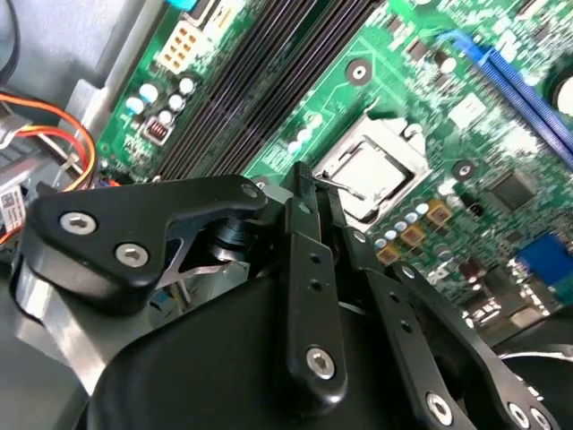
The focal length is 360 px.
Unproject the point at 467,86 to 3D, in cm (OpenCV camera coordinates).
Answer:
(8.2, -5.7, 15.7)

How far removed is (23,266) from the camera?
0.069 metres

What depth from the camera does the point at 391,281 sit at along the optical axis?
0.103m

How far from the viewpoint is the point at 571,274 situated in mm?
176

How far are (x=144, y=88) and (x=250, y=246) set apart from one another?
0.312ft

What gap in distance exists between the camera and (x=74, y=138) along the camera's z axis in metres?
0.164

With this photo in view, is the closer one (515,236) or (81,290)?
(81,290)

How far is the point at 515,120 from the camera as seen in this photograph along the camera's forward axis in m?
0.164

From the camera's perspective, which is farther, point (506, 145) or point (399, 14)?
point (506, 145)

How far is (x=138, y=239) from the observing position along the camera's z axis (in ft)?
0.246

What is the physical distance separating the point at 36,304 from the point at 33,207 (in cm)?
2.0

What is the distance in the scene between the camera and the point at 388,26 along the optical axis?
14.6 cm

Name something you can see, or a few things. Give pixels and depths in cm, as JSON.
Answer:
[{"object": "cpu", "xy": [372, 175], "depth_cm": 17.6}]

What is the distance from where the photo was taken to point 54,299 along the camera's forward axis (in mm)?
68

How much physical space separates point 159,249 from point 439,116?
0.471 feet

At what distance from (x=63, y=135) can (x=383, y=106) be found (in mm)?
149

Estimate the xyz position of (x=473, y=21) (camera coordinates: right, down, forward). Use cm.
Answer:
(7.7, -7.8, 14.4)

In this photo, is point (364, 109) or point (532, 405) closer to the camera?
point (532, 405)
